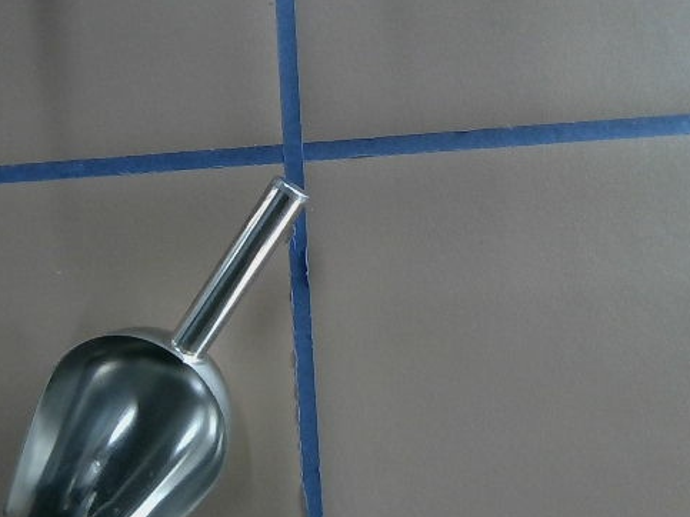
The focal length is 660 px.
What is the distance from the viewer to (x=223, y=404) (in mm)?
324

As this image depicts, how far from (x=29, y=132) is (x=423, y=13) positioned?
0.735 feet

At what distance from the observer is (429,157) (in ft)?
1.15

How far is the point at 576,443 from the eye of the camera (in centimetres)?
35.2

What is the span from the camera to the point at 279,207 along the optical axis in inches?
11.67

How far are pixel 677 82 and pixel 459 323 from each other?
16.6cm

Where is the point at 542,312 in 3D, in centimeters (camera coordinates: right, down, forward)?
(10.3, 2.8, 35.1)

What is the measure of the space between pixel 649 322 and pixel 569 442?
0.246 feet

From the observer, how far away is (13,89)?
1.174 feet

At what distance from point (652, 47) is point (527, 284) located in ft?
0.45

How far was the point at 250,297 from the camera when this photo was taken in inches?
14.03

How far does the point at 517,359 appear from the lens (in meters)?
0.35

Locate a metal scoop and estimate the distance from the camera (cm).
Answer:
[126,452], 32.5 cm

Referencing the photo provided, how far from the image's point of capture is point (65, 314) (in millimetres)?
362

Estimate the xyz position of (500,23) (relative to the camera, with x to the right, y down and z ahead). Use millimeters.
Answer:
(81, -122, 347)
